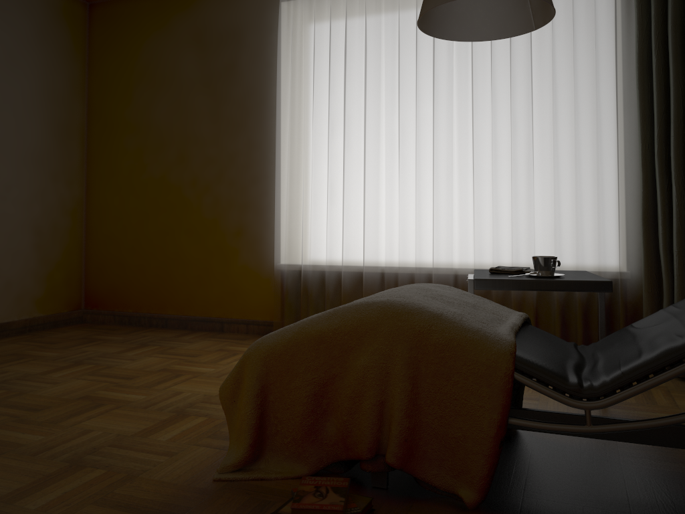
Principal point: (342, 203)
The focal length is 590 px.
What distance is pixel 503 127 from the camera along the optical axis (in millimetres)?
3365

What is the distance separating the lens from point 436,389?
1.58m

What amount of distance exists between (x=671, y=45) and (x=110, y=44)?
3.77 m

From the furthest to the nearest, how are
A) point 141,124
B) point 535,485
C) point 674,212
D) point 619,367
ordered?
point 141,124, point 674,212, point 535,485, point 619,367

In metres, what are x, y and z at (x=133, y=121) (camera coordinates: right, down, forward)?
(-1.56, -0.61, 4.41)

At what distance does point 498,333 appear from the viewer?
1.60 m

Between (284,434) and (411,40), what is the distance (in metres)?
2.55

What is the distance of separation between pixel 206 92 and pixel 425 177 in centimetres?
172

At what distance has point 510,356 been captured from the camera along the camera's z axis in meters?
1.53

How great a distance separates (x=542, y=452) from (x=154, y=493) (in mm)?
1178

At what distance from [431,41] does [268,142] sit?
1.25m

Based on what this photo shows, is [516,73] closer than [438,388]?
No

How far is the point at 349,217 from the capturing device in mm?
3653

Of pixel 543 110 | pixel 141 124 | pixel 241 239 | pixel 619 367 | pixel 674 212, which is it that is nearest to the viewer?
pixel 619 367

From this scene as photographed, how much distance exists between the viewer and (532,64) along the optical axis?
3294mm

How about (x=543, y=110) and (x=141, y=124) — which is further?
(x=141, y=124)

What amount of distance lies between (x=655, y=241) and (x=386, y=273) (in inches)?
57.2

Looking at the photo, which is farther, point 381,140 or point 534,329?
point 381,140

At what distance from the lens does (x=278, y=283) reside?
383 cm

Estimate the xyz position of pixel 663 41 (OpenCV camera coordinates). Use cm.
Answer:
(157, -79, 290)

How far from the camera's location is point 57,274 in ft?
14.1

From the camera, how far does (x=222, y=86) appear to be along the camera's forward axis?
414 cm

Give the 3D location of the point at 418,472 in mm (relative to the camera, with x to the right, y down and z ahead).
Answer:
(200, 709, 1559)
